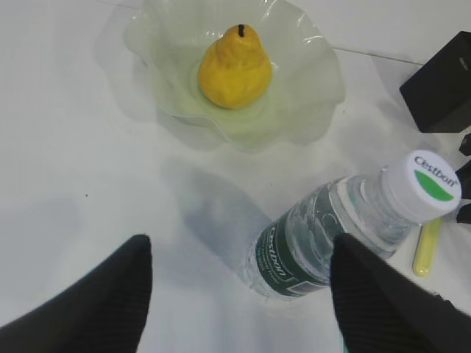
Input: Using the camera axes x right, y down, z forward, what are the x, y, z coordinates of the pear in cm?
Output: (-0.2, -8.8, 32.9)
Input: Tell me the x, y and z of the bottle as seen from the camera, in cm, with x right, y down, z forward.
Output: (6.0, 3.0, 19.7)
